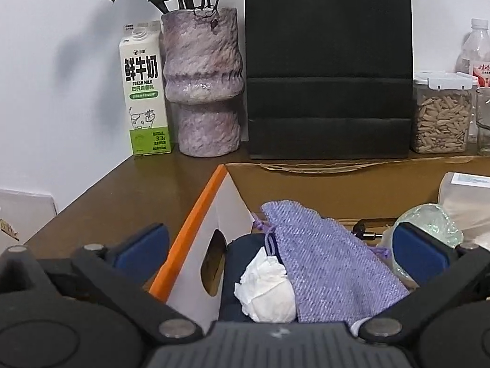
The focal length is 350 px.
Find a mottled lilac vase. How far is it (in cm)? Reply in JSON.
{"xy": [204, 60], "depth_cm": 52.2}
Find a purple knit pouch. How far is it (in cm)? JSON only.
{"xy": [337, 279], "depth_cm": 20.2}
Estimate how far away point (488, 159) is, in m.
0.326
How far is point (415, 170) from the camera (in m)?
0.334
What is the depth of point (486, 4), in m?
0.557
